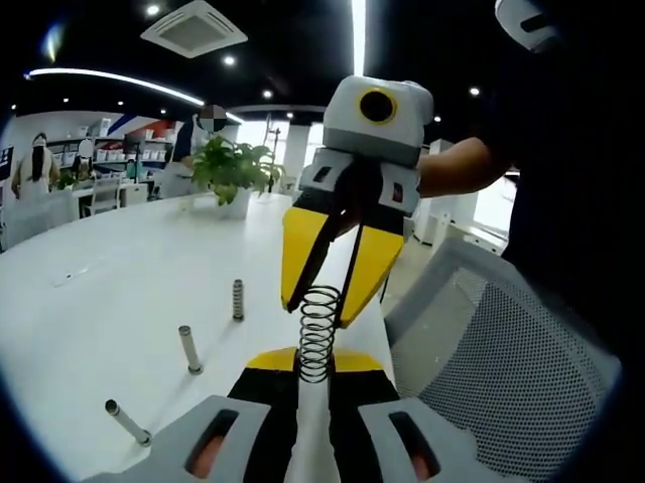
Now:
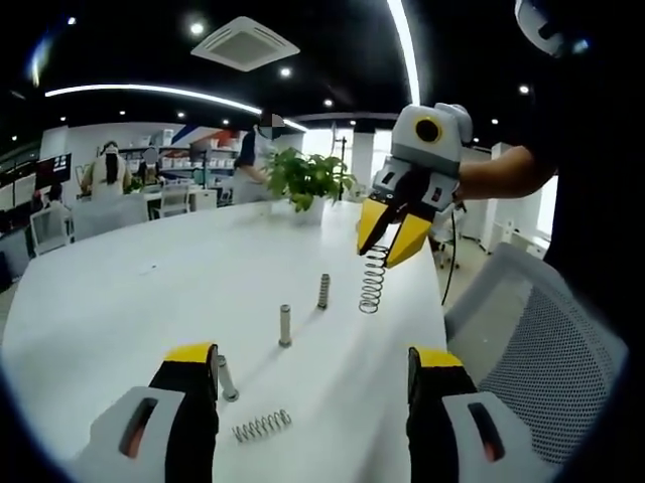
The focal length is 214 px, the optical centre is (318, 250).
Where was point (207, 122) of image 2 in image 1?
[145, 111]
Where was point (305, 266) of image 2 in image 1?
[223, 267]
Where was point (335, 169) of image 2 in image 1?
[262, 159]
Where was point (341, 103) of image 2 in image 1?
[280, 94]
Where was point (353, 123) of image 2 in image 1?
[290, 115]
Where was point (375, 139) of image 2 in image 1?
[311, 132]
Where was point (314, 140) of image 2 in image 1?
[249, 132]
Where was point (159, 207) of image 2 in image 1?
[90, 204]
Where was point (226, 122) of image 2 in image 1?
[163, 111]
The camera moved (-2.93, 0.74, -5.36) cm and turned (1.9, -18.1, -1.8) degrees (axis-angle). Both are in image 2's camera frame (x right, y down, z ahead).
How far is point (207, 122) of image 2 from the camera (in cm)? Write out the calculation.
Same point in image 1: (145, 111)
Lens distortion: too large to triangulate
Estimated depth ≈ 411.1 cm
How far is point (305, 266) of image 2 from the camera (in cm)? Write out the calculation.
Same point in image 1: (223, 267)
Lens distortion: too large to triangulate
Estimated depth ≈ 48.5 cm
